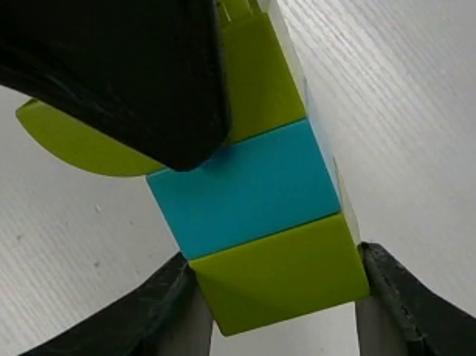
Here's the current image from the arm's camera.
The lime green brick at [300, 271] — how long is it?
(A) 0.6 in
(B) 0.3 in
(C) 1.2 in
-> (C)
